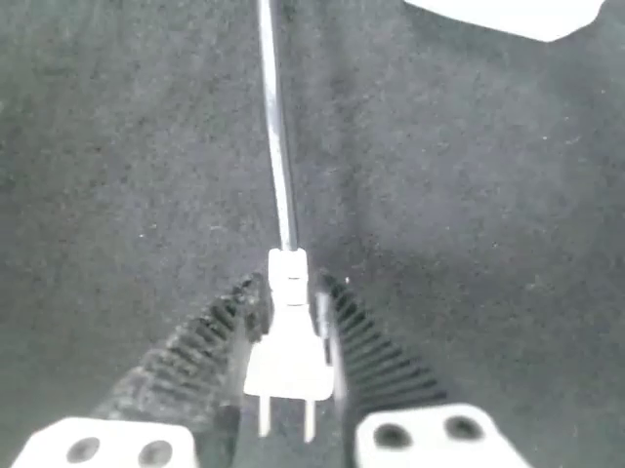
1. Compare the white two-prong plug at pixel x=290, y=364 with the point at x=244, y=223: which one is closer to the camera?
the white two-prong plug at pixel x=290, y=364
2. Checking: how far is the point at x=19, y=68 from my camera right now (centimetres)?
roughly 14.3 centimetres
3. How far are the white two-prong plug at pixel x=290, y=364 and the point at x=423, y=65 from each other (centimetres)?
roughly 9.6 centimetres
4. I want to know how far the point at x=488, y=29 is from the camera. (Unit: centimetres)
roughly 13.2 centimetres
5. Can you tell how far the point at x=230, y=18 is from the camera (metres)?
roughly 0.136 metres
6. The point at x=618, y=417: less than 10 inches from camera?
yes
